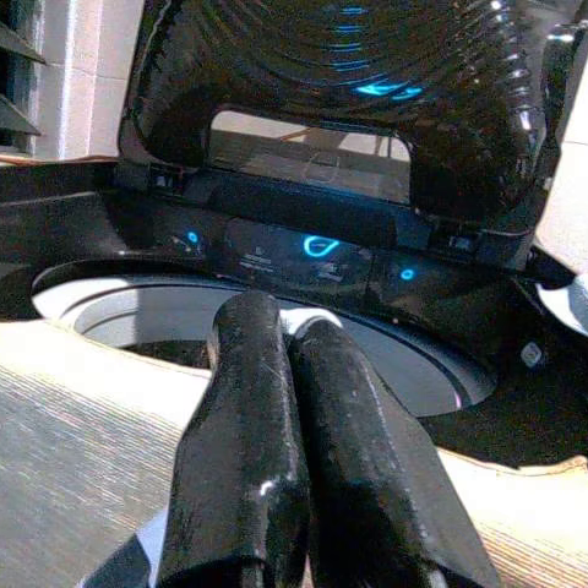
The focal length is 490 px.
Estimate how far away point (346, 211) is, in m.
0.573
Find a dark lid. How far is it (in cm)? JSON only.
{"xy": [471, 80], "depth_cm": 48.0}
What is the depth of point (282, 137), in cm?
63.3
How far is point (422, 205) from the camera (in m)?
0.527
